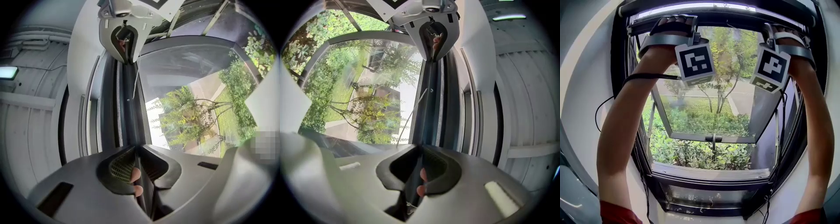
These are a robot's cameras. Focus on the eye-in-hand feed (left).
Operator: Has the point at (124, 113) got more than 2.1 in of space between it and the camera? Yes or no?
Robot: yes
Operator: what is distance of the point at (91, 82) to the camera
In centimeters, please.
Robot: roughly 25.2 cm
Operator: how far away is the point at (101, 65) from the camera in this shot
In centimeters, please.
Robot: roughly 35.3 cm
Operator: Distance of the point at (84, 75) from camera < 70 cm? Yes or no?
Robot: yes
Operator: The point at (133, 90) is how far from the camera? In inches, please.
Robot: roughly 5.2 in
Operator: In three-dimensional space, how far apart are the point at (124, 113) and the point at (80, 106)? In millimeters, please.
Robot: roughly 803 mm
